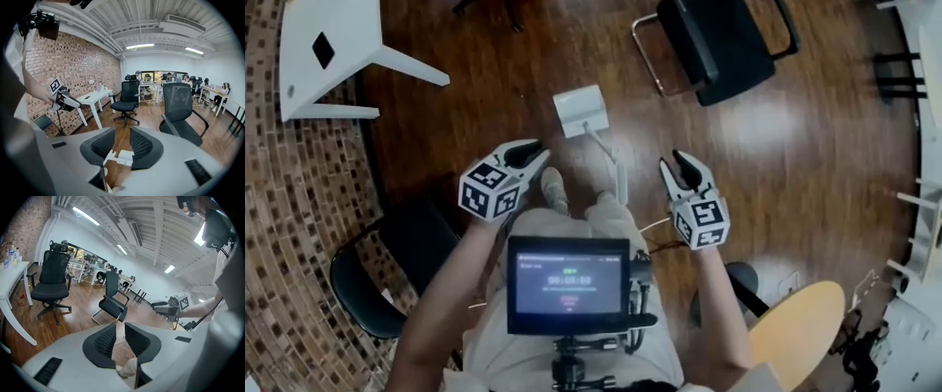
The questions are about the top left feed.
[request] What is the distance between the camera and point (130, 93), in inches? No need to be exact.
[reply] 57 inches
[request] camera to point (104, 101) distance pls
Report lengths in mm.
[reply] 2241 millimetres
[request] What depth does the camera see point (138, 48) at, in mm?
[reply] 2555 millimetres
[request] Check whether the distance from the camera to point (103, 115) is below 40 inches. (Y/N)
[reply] N
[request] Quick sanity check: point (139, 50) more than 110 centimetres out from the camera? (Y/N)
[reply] Y
